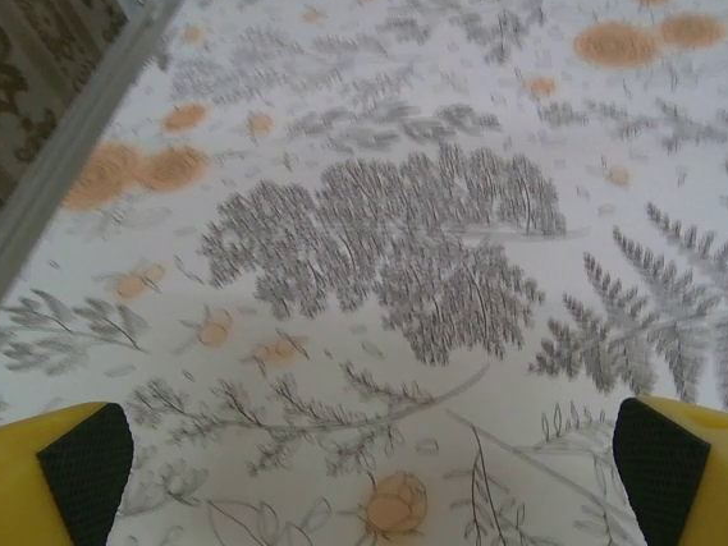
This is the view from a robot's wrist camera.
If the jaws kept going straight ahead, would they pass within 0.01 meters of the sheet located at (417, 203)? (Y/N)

N.

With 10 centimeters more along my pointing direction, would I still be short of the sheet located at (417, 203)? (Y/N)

Y.

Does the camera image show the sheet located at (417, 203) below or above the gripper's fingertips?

Above.

